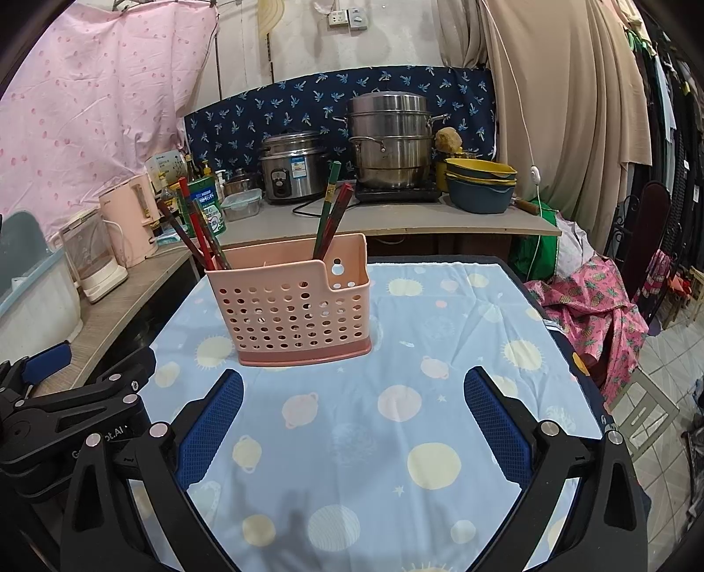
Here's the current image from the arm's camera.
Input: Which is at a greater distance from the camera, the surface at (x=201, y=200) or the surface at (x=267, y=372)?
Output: surface at (x=201, y=200)
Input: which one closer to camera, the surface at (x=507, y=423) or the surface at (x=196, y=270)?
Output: surface at (x=507, y=423)
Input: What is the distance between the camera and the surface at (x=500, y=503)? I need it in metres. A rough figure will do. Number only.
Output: 0.17
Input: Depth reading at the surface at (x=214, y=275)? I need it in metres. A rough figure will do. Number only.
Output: 0.27
